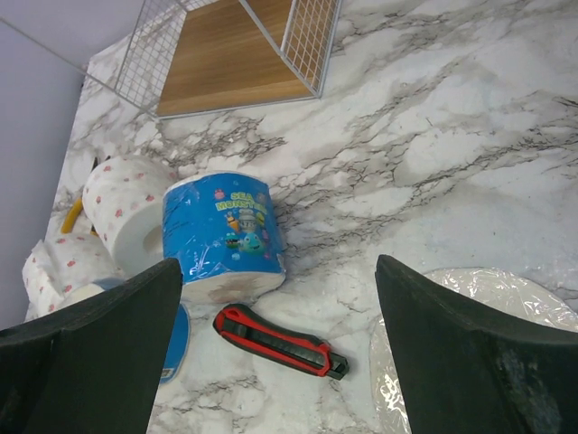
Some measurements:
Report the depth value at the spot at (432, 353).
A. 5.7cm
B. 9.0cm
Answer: B. 9.0cm
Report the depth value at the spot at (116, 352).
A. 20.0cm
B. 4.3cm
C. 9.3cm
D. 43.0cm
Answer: C. 9.3cm
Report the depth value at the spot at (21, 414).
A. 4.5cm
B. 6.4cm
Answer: B. 6.4cm
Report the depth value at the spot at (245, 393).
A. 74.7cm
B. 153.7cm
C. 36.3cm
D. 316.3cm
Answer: C. 36.3cm
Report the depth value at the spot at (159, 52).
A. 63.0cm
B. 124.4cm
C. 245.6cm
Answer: A. 63.0cm
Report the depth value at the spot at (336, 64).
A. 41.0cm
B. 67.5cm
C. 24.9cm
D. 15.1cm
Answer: A. 41.0cm
